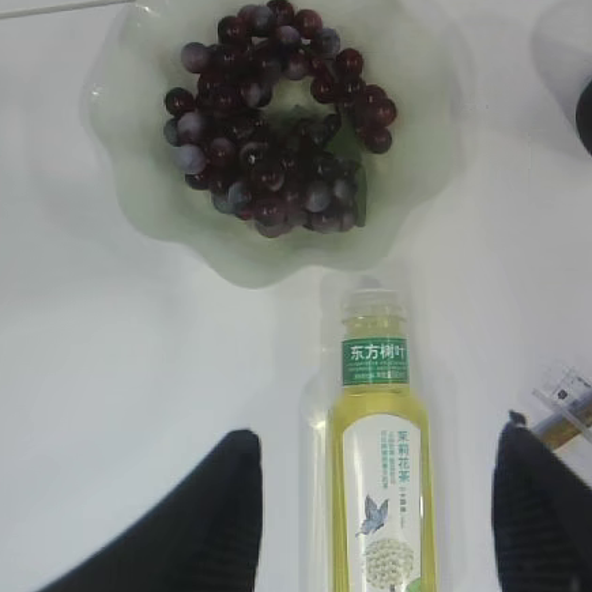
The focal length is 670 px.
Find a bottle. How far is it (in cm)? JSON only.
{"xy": [383, 588], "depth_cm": 36.0}
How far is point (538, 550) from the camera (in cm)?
9.4
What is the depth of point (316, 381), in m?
0.43
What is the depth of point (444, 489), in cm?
43.0
